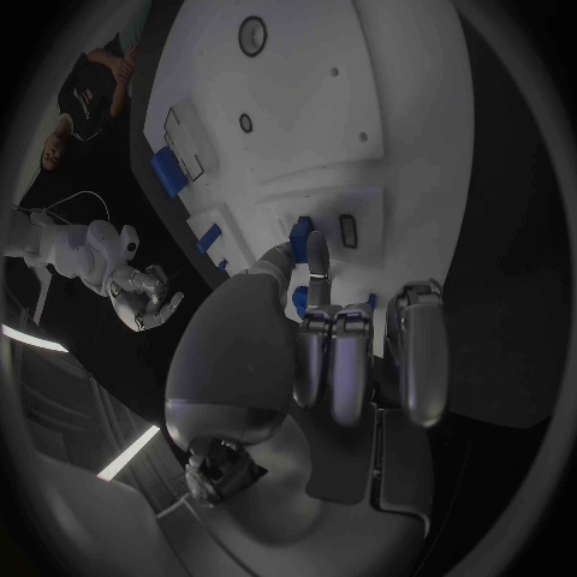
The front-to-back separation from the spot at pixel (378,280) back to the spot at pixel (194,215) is 4.5 inches.
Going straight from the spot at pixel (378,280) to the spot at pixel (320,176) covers 3.5 inches.
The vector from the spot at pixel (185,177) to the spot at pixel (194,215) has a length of 2.7 inches.
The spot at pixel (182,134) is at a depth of 4.5 inches.
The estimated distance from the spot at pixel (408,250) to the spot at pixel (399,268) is 0.7 inches.
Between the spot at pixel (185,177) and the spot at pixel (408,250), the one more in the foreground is the spot at pixel (408,250).
